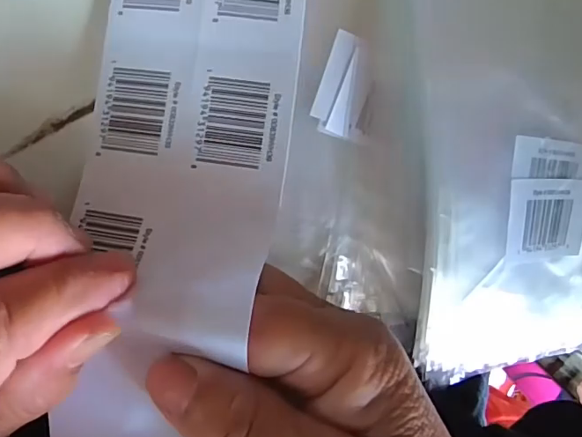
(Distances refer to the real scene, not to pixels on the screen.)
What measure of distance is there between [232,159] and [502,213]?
97 millimetres

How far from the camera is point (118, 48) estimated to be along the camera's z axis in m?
0.157

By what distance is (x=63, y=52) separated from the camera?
161 millimetres

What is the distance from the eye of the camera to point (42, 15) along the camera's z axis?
6.13 inches

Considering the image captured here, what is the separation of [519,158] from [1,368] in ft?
0.564

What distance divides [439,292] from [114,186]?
114mm

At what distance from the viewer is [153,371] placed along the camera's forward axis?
0.139m

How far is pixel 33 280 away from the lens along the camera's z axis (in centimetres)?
11.4

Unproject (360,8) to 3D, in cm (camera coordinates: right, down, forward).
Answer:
(2.6, -7.0, 17.4)

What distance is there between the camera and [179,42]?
0.516 ft

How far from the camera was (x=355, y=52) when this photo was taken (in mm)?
176

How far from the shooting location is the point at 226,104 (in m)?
0.158

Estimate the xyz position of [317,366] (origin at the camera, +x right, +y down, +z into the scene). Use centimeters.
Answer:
(0.7, 3.7, 13.3)

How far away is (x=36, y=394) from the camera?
11.8cm

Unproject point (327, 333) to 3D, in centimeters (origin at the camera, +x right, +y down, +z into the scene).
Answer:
(1.0, 2.9, 13.5)
